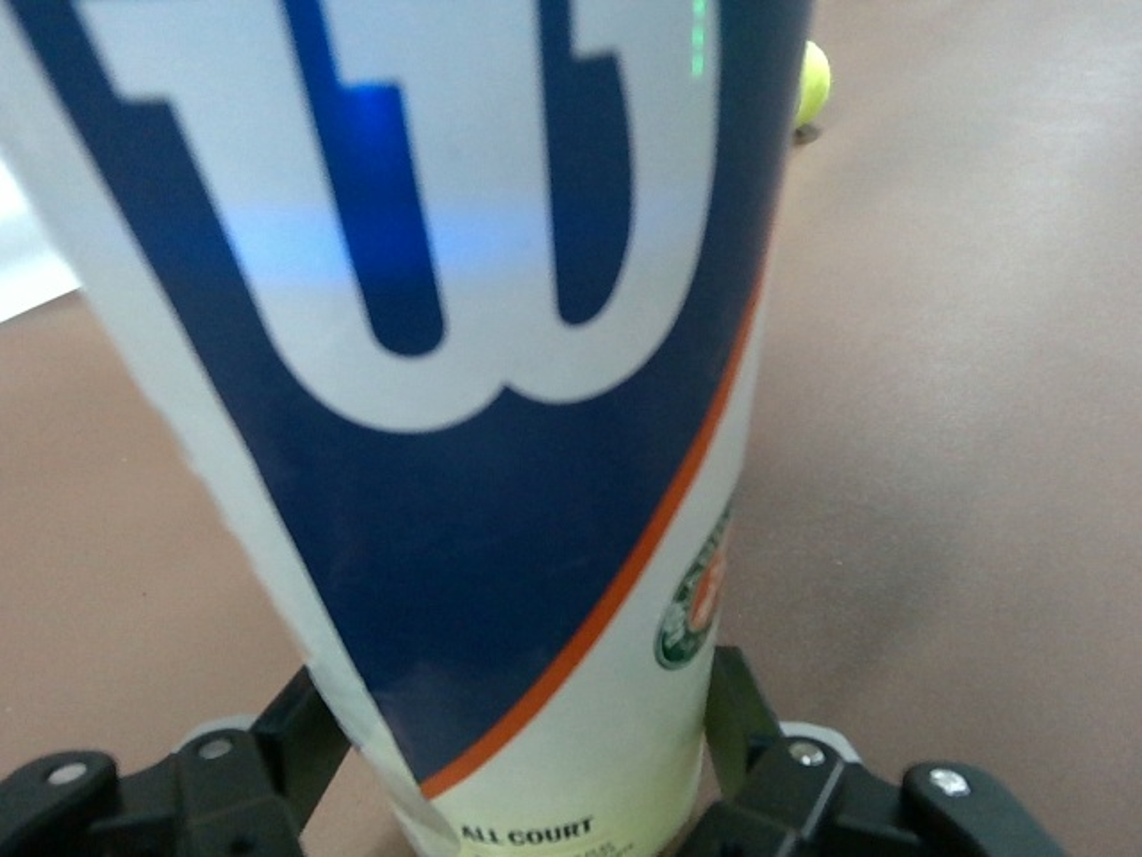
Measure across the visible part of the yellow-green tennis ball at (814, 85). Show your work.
Actual span ≈ 5.1 cm
Opposite edges: (811, 120), (819, 49)
Span in pixels = √((819 − 811)² + (120 − 49)²) = 71 px
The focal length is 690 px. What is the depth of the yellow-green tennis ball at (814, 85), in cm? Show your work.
Depth = focal length × actual span / span in pixels = 690 × 5.1 / 71 = 49.6 cm
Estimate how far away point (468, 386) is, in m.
0.067
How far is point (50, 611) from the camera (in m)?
0.241
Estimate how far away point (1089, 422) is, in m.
0.283
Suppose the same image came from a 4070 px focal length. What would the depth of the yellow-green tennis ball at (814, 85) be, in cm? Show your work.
Depth = focal length × actual span / span in pixels = 4070 × 5.1 / 71 = 292.4 cm
